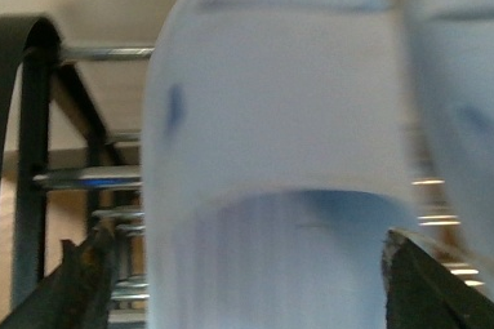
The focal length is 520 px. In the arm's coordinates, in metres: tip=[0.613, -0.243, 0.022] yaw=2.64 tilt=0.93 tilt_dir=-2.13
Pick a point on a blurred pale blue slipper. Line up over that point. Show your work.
Blurred pale blue slipper: pixel (267, 207)
Spot straight below the gripper: (195, 294)
Offset right in the picture ≈ 0.027 m
Offset up in the picture ≈ 0.032 m
Picture right, in the arm's axes = (cos(yaw), sin(yaw)) = (cos(2.64), sin(2.64)) = (-0.877, 0.481)
Picture up, in the arm's axes = (-sin(yaw), cos(yaw)) = (-0.481, -0.877)
Move = offset right × picture right + offset up × picture up = 0.027 × (-0.877, 0.481) + 0.032 × (-0.481, -0.877) = (-0.039, -0.015) m
Target = tip + move = (0.613, -0.243) + (-0.039, -0.015) = (0.574, -0.258) m
Distance to move = √((-0.039)² + (-0.015)²) = 0.042 m
Already lined up (within 0.02 m)? 0.042 ≥ 0.02, so no
